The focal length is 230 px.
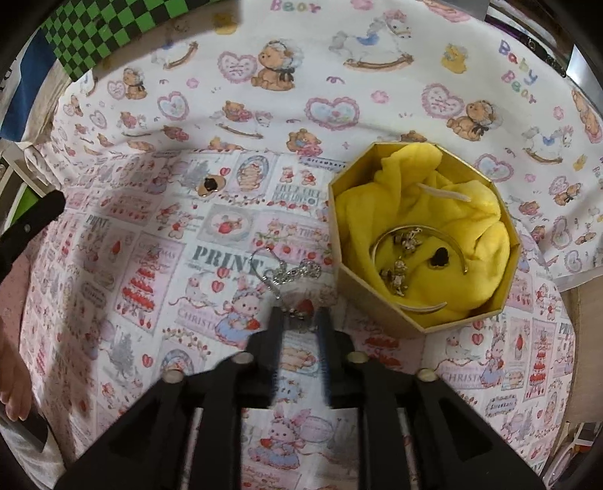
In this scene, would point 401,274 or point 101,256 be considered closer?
point 401,274

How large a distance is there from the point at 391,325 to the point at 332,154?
0.134 meters

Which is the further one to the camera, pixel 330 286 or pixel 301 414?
pixel 330 286

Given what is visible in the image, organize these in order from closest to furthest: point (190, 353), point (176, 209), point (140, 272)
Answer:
point (190, 353)
point (140, 272)
point (176, 209)

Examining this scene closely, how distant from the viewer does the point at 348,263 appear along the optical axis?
11.5 cm

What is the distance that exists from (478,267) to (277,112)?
0.165m

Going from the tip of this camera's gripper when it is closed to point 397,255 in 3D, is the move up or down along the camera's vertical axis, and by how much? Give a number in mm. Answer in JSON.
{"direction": "up", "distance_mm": 36}

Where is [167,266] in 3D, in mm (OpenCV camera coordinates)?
(-98, 9, 152)

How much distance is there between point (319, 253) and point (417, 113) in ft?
0.375

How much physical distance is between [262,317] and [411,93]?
16.4 cm

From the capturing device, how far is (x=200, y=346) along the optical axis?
12.7 cm

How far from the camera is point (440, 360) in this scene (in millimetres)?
111

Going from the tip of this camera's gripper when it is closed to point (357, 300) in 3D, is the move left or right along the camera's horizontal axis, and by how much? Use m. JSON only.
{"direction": "right", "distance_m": 0.030}

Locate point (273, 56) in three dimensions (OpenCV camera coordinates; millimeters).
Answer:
(-16, -119, 100)

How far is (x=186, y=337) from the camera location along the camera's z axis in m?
0.131

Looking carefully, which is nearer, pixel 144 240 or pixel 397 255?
pixel 397 255

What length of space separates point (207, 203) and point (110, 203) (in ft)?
0.443

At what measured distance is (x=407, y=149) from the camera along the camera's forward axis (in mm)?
128

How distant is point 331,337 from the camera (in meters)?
0.091

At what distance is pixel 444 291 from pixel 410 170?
0.079 metres

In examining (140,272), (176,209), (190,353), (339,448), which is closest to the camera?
(339,448)

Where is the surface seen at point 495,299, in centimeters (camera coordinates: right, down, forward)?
(10.6, 2.4, 9.0)

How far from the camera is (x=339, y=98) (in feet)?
0.397

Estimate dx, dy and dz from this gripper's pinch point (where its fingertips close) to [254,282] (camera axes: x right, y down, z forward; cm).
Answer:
(-2.9, -1.9, 1.2)

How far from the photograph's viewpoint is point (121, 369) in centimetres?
12.0

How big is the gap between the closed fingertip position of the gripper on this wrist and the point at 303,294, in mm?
14

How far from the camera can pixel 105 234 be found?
0.168 meters
